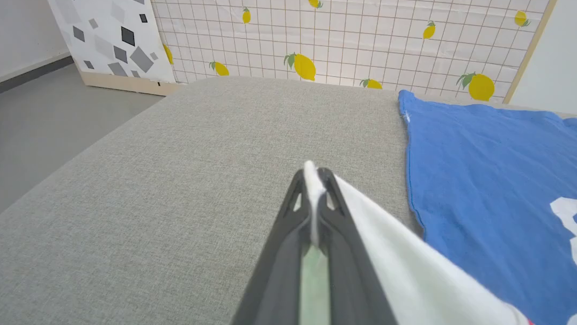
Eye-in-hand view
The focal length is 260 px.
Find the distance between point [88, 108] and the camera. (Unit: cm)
123.4 cm
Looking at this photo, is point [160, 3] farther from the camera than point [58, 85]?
no
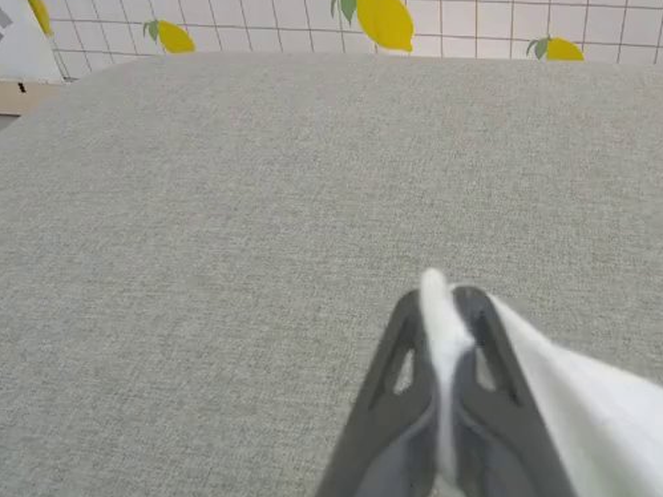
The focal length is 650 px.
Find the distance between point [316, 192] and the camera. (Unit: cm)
31.1 cm
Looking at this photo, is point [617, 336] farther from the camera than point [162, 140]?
no
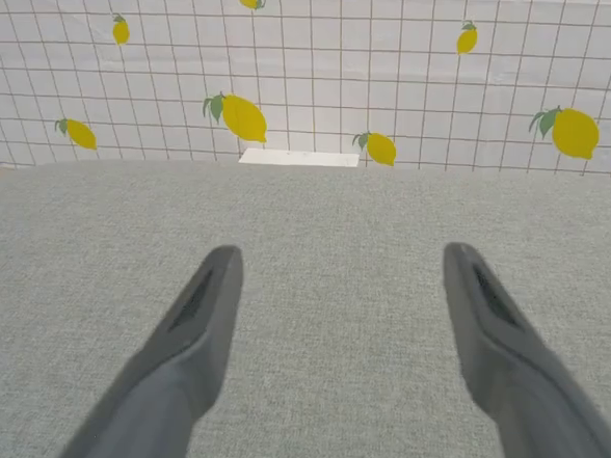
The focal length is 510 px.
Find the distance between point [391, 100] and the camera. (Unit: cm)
92.6 cm
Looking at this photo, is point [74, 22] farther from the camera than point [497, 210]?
yes
